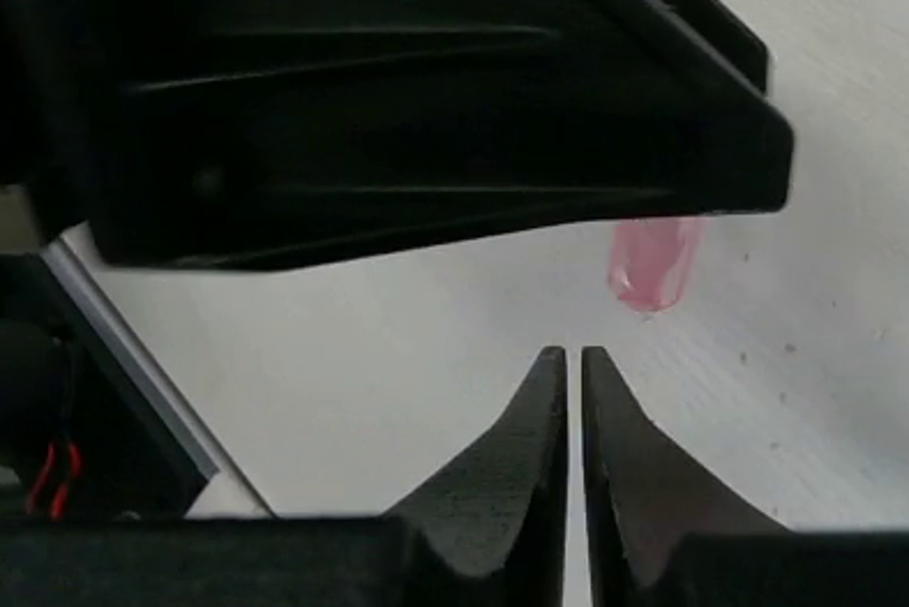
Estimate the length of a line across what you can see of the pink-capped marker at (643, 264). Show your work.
Actual size ~ 2.9 cm
Opposite edges: (610, 264), (690, 264)
Size in pixels = 690 - 610 = 80 px
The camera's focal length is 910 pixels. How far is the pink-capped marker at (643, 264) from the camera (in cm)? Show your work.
Distance from the camera = focal length * actual size / size in pixels = 910 * 2.9 / 80 = 33.0 cm
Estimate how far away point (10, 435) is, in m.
0.368
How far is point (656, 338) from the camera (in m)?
0.314
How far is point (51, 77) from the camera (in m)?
0.096
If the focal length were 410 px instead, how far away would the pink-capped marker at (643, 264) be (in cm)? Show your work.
Distance from the camera = focal length * actual size / size in pixels = 410 * 2.9 / 80 = 14.9 cm
